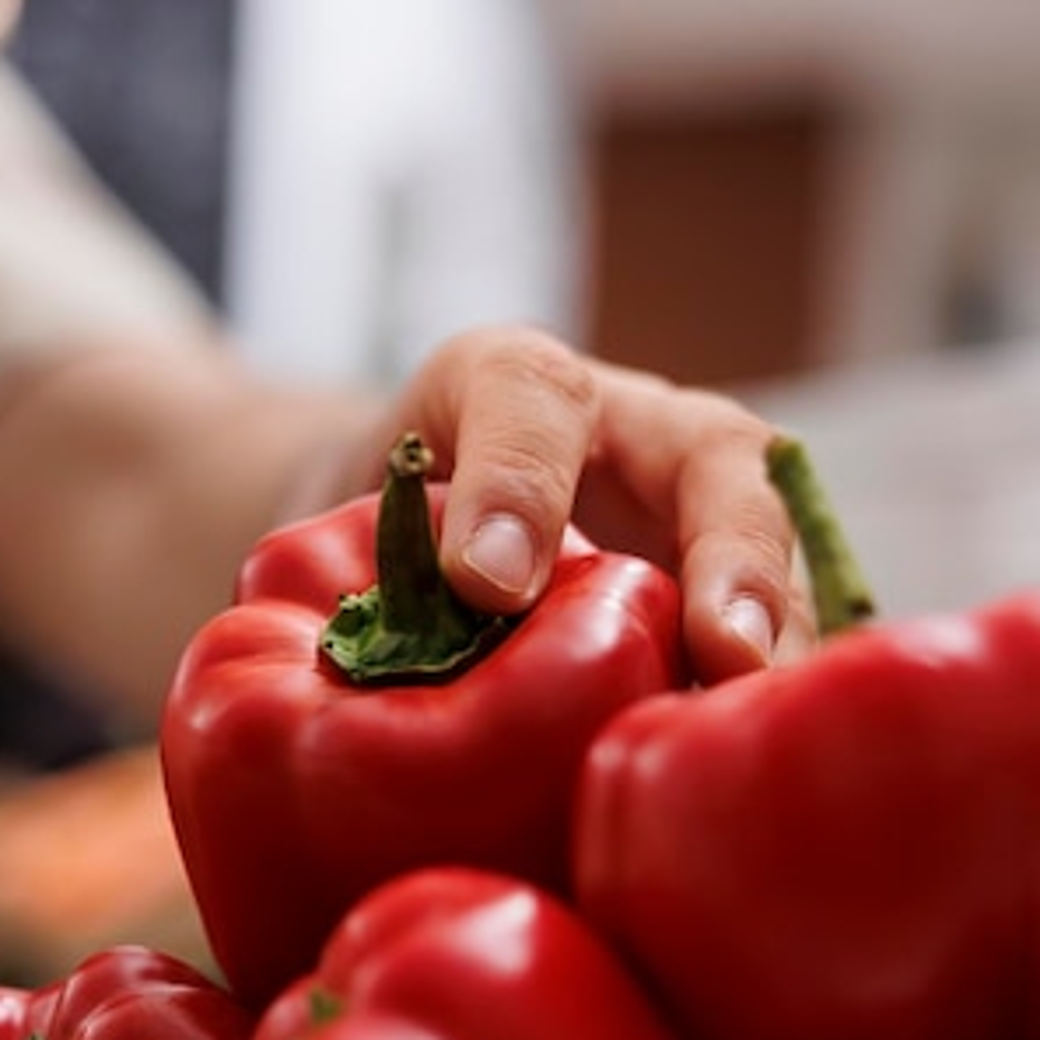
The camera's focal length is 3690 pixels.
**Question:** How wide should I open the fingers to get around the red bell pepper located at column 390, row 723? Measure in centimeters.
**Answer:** 8.8 centimeters

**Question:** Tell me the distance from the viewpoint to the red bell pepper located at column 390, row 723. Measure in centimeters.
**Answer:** 58.8 centimeters

